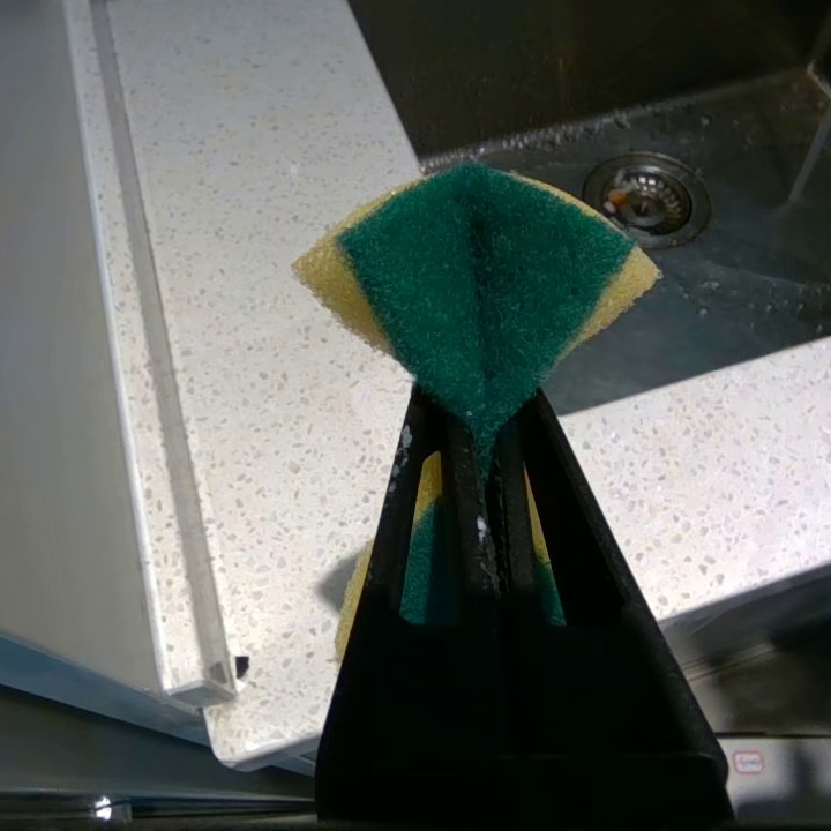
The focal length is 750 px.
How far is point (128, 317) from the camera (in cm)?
33.2
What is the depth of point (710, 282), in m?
0.652
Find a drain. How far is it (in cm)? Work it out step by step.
Pixel: (646, 192)
Edge pixels: (607, 161), (698, 233)
Size in pixels = sqrt((698 - 607)^2 + (233 - 161)^2) = 116 px
Real size: about 11.4 cm
Distance from the camera = focal length * real size / size in pixels = 750 * 11.4 / 116 = 73.7 cm
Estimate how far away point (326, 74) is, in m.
0.471
